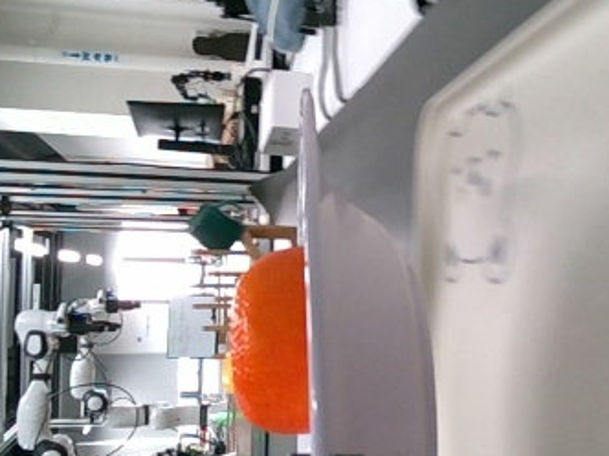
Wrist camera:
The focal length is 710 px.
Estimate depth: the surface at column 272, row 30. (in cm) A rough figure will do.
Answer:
120 cm
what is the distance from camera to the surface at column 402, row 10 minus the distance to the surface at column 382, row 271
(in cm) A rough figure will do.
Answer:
43 cm
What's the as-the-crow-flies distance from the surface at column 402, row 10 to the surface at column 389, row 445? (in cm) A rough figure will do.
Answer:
51 cm
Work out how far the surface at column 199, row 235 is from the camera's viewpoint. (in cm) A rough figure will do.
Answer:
116 cm
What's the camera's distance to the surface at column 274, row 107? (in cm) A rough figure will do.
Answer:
116 cm
